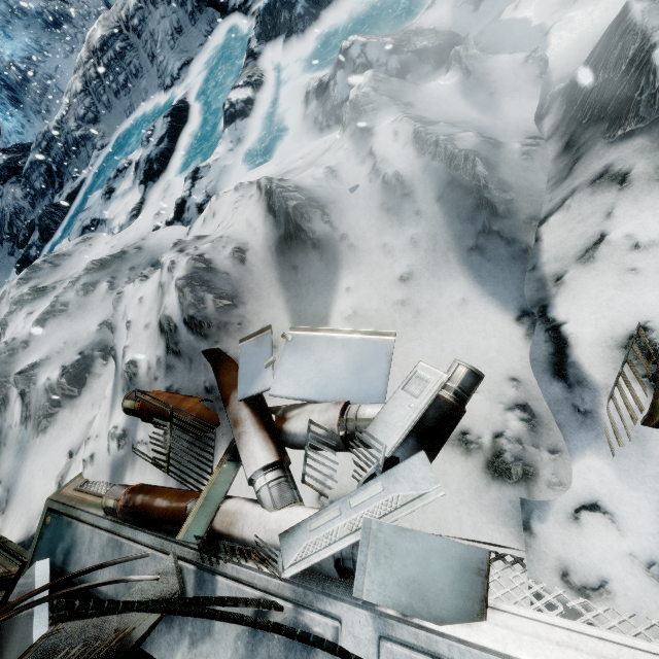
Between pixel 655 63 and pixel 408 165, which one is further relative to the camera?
pixel 408 165

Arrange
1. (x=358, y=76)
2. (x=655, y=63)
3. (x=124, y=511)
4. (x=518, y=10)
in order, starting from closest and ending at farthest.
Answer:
(x=655, y=63)
(x=124, y=511)
(x=518, y=10)
(x=358, y=76)

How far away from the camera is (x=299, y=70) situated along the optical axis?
20.1 feet

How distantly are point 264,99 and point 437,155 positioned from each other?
5.46m

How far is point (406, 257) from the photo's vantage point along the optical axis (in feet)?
8.00

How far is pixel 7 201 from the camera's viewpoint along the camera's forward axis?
1274 centimetres

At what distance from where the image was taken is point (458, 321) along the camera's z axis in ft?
6.93

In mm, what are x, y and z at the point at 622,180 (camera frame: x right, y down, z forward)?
(1513, -769, 1702)

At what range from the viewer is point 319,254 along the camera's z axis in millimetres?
2885

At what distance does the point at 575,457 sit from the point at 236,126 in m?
7.07

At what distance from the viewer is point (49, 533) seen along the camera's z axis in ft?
10.3

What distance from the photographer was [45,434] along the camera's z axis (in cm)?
452

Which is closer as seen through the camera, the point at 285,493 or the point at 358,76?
the point at 285,493

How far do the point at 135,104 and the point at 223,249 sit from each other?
1128 centimetres

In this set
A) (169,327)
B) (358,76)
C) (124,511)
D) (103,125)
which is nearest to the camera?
(124,511)

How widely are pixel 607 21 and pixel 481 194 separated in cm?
182

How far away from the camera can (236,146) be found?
6105mm

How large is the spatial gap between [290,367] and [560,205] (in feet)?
6.49

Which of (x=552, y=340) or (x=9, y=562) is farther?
(x=9, y=562)

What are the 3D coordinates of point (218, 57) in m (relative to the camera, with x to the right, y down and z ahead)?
(-2.92, -7.19, 8.70)

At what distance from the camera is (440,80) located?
2979 mm

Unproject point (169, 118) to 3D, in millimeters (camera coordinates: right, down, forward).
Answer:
(-3817, -5020, 7855)

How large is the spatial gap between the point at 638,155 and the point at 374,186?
1647 mm
